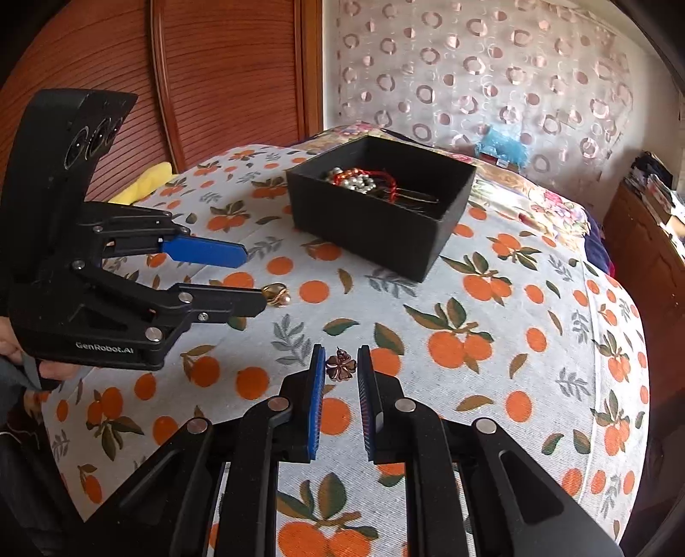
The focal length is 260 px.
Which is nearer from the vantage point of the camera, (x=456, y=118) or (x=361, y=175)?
(x=361, y=175)

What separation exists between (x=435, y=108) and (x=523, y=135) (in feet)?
2.235

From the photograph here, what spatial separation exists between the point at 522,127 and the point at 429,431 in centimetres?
208.6

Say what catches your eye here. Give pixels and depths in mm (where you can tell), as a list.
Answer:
- wooden headboard [193, 86]: 600 mm
- small copper flower earring [341, 364]: 125 mm
- red cord [364, 178]
- yellow cloth [146, 184]: 486 mm

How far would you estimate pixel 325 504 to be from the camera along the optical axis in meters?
0.098

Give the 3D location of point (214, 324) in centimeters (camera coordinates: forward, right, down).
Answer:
(16.8, -8.8, 2.4)

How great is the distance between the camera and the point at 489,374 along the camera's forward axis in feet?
0.462

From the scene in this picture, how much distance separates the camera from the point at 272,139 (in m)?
1.069

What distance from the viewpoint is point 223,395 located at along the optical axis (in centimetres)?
13.6

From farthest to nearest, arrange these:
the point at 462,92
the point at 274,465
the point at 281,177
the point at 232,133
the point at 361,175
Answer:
the point at 462,92, the point at 232,133, the point at 281,177, the point at 361,175, the point at 274,465

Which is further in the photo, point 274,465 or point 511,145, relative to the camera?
point 511,145

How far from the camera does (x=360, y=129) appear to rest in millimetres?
1229

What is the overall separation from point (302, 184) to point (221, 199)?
0.147 metres

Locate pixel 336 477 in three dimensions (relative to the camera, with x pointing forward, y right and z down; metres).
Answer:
(0.108, -0.002, 0.094)

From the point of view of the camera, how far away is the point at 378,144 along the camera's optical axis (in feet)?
0.835

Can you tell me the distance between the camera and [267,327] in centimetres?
16.7

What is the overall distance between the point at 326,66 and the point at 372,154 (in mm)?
2204

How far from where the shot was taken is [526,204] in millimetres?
863
